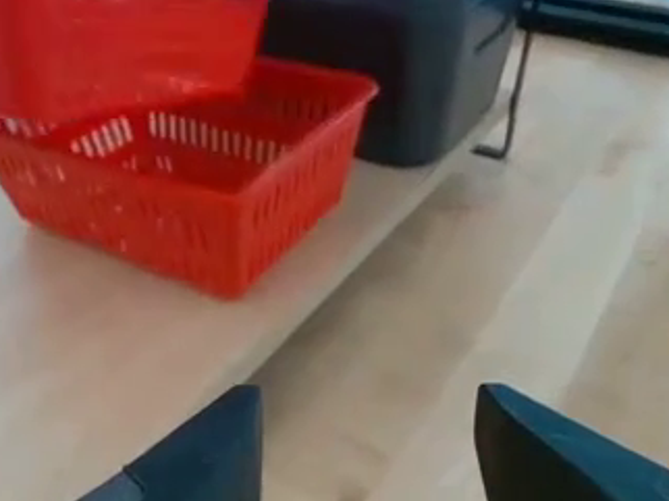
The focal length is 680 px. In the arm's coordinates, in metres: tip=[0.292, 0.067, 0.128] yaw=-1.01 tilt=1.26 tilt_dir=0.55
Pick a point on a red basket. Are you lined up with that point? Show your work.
Red basket: at (32, 13)
Going straight down, the gripper lands: below the image
Error right in the image ≈ -0.082 m
Error up in the image ≈ 0.110 m
Image right, in the arm's axes = (cos(yaw), sin(yaw)) = (cos(-1.01), sin(-1.01)) = (0.532, -0.847)
Image up, in the arm's axes = (-sin(yaw), cos(yaw)) = (0.847, 0.532)
Move = error right × image right + error up × image up = -0.082 × (0.532, -0.847) + 0.110 × (0.847, 0.532) = (0.050, 0.128) m
New position = tip + move = (0.292, 0.067) + (0.050, 0.128) = (0.342, 0.195) m
Length of the move = √(0.050² + 0.128²) = 0.137 m
Lined up (within 0.02 m)? 0.137 ≥ 0.02, so no
